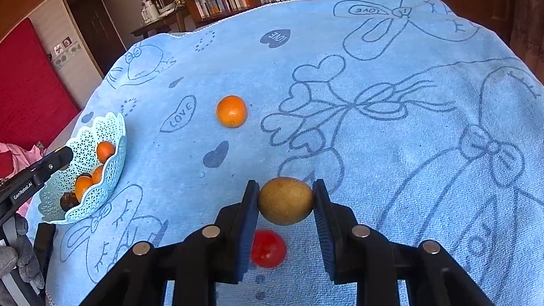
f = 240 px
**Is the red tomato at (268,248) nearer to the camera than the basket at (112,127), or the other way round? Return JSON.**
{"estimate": "red tomato"}

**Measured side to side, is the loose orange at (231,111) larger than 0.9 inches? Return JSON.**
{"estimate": true}

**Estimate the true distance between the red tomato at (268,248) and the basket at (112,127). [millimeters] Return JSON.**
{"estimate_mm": 346}

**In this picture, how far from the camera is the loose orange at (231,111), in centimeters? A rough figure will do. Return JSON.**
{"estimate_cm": 27}

